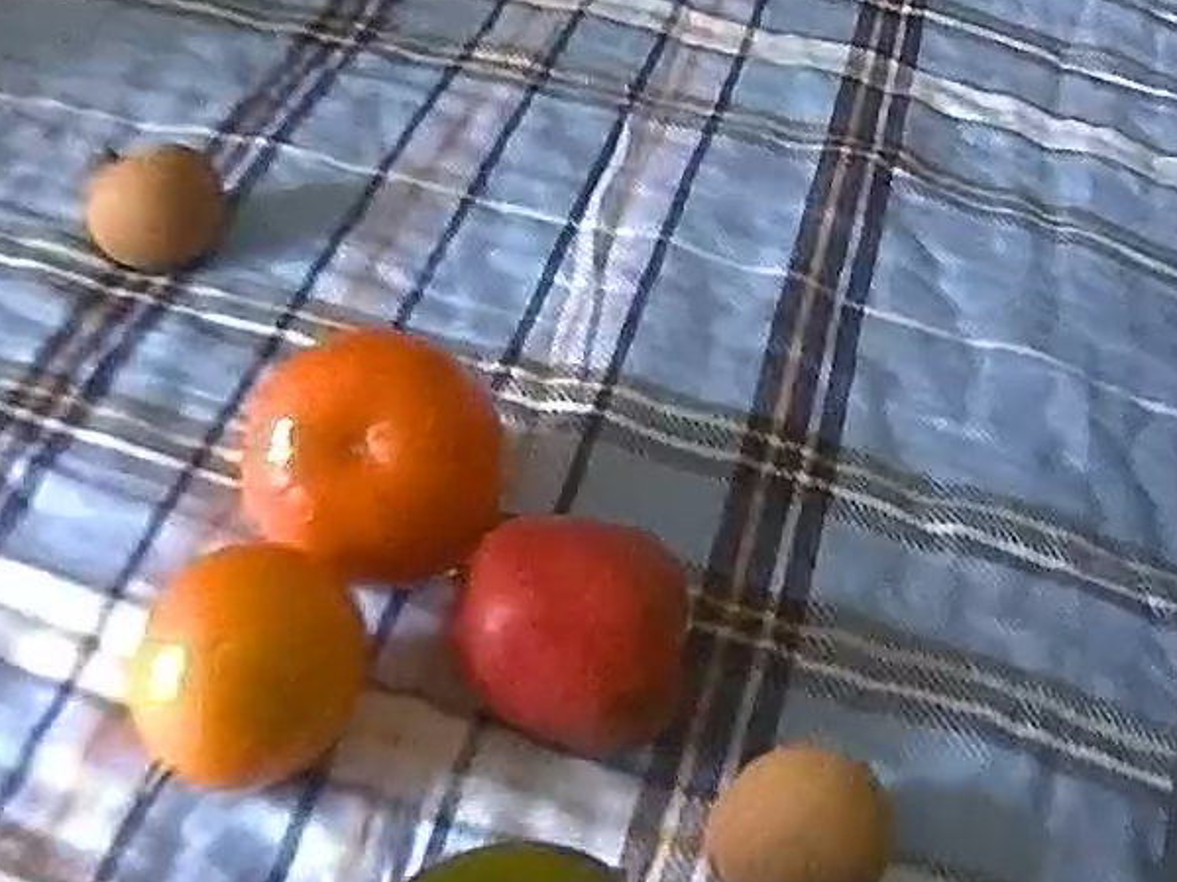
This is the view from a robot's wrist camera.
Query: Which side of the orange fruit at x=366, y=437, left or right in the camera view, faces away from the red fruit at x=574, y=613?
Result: Left.
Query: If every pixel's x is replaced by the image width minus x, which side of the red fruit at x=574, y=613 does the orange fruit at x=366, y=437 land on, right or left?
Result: Right.
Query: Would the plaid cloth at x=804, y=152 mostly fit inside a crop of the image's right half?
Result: Yes.
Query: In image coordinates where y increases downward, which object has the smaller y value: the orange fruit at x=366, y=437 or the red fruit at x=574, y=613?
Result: The orange fruit.
